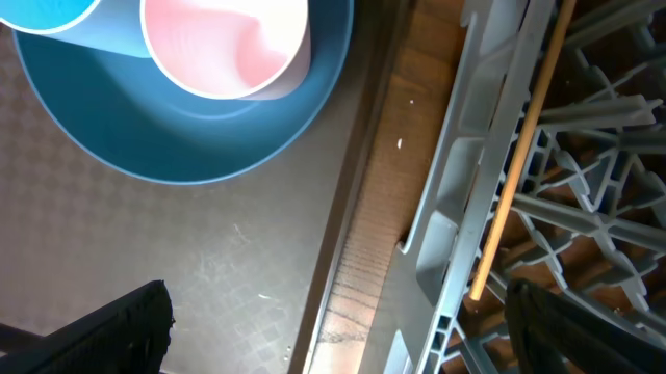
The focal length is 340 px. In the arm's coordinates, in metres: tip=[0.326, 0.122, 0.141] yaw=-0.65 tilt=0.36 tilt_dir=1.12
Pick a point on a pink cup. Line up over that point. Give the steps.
Pink cup: at (227, 45)
Going straight down, the gripper lands at: (345, 218)
Gap right in the image ≈ -0.076 m
Gap up in the image ≈ 0.115 m
Image right, in the arm's axes = (cos(yaw), sin(yaw)) = (cos(-0.65), sin(-0.65)) = (0.796, -0.605)
Image up, in the arm's axes = (-sin(yaw), cos(yaw)) = (0.605, 0.796)
Move = gap right * image right + gap up * image up = -0.076 * (0.796, -0.605) + 0.115 * (0.605, 0.796) = (0.009, 0.138) m
Target = tip + move = (0.326, 0.122) + (0.009, 0.138) = (0.335, 0.260) m
Distance to move = sqrt(0.009^2 + 0.138^2) = 0.138 m
Lined up before the move (within 0.02 m)? 0.138 >= 0.02, so no
